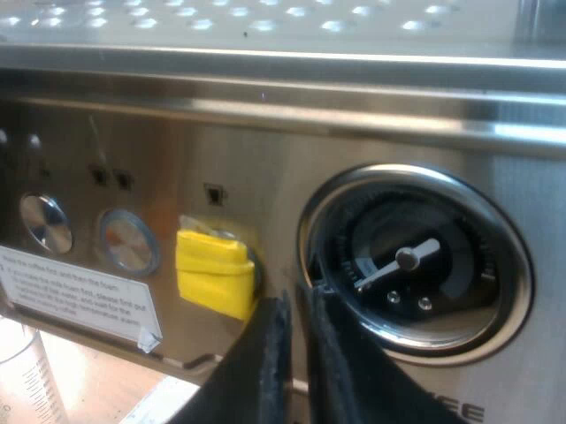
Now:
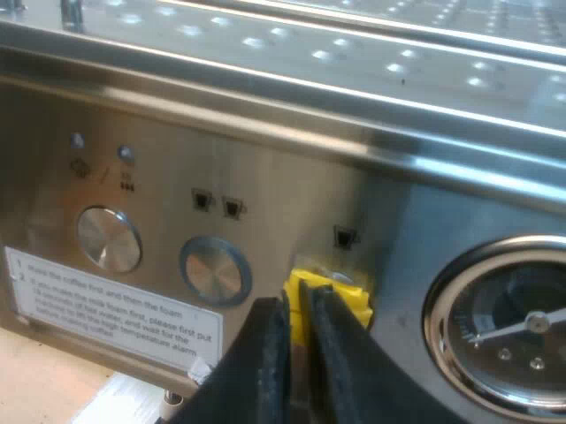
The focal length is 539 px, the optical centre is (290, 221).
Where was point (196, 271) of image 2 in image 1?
[115, 244]
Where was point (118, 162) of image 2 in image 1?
[34, 152]
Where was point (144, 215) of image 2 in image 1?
[64, 197]
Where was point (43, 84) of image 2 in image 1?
out of view
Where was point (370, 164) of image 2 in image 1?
[213, 117]
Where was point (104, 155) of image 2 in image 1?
[21, 146]
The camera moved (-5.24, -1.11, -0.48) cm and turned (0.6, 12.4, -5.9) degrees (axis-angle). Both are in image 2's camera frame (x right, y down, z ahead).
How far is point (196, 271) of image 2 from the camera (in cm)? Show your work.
Match in image 1: (115, 244)
Lens distortion: small
Without the rotation = (115, 244) rotated by (-0.6, -12.4, 5.9) degrees = (-28, 226)
Disparity in x = -28 - 196 = -224 px
Pixels from centre = -28 - 290 = -318 px
Depth = (focal length × move right - pixels from centre × move ahead) / disparity = (539 × (-5.24) - (-318) × (-0.48)) / (-224) = (-2824.36 - 152.64) / (-224) = -2977 / (-224) = 13.3 cm
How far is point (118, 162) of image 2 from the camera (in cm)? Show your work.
Match in image 1: (34, 152)
Lens distortion: small
Without the rotation = (34, 152) rotated by (-0.6, -12.4, 5.9) degrees = (-117, 112)
Disparity in x = -117 - 118 = -235 px
Pixels from centre = -117 - 290 = -407 px
Depth = (focal length × move right - pixels from centre × move ahead) / disparity = (539 × (-5.24) - (-407) × (-0.48)) / (-235) = (-2824.36 - 195.36) / (-235) = -3019.72 / (-235) = 12.8 cm
